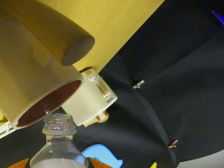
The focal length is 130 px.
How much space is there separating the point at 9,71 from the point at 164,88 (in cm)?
123.2

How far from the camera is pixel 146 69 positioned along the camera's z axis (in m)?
1.176

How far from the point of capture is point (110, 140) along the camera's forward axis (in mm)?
802

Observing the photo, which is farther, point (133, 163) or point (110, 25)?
point (133, 163)

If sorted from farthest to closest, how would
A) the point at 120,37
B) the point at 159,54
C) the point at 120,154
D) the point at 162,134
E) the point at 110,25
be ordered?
the point at 162,134 → the point at 159,54 → the point at 120,154 → the point at 120,37 → the point at 110,25

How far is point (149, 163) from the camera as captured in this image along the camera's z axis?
907 mm

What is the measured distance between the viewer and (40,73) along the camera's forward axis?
0.241 ft

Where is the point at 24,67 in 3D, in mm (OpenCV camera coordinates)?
(-55, -15, 72)

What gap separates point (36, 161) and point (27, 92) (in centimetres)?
7.8

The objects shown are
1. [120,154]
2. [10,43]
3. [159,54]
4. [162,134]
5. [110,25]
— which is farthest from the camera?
[162,134]

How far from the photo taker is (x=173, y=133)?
1254mm

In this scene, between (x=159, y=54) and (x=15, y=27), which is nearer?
(x=15, y=27)

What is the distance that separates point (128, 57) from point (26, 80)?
1172 mm

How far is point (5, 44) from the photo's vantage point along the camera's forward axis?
0.077 meters

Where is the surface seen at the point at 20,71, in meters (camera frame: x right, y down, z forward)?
(-0.057, -0.012, 0.070)

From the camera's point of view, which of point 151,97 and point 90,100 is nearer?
point 90,100

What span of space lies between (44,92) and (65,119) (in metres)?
0.051

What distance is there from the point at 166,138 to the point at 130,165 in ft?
2.095

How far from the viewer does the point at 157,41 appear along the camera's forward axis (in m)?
1.026

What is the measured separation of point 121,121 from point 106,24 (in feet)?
2.602

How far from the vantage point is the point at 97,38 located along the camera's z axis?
360mm

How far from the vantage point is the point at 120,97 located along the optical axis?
3.570ft

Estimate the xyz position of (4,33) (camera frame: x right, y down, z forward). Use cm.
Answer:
(-8.6, -5.8, 8.2)
